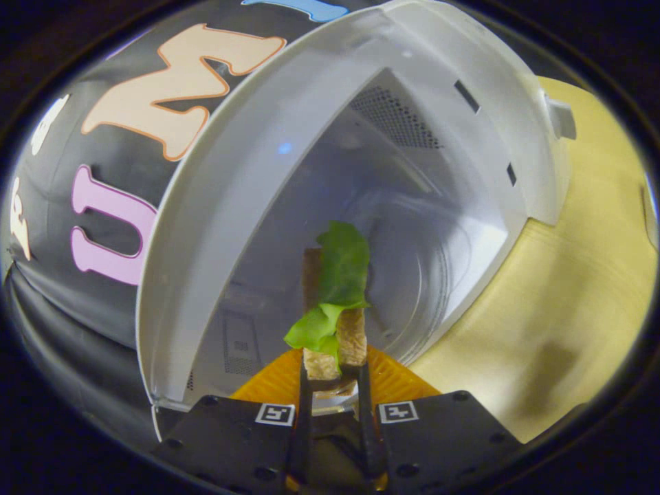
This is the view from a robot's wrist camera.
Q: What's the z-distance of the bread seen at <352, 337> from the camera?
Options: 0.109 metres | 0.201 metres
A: 0.109 metres
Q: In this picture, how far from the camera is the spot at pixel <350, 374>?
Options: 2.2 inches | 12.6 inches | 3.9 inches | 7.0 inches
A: 3.9 inches
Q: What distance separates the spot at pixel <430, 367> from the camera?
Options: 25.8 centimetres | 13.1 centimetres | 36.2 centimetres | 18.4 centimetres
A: 18.4 centimetres
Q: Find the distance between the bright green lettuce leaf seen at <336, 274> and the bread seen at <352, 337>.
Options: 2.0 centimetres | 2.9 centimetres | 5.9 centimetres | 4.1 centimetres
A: 4.1 centimetres
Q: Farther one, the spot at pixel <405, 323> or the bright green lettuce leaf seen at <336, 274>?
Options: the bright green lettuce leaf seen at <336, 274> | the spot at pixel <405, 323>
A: the spot at pixel <405, 323>
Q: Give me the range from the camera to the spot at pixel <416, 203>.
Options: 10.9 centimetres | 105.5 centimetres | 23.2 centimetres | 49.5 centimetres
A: 23.2 centimetres
